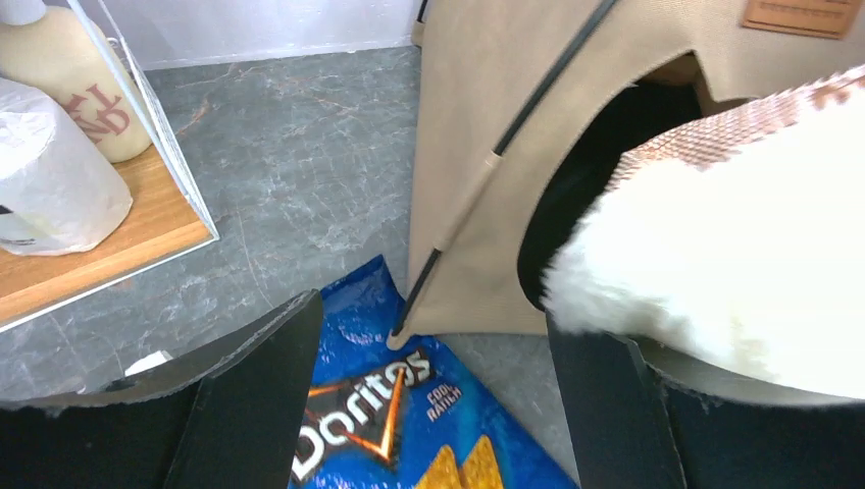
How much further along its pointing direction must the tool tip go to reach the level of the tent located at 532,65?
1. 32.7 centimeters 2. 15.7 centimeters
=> 2
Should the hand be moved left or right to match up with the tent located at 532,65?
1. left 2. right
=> 2
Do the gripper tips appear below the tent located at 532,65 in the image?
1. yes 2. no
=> 1
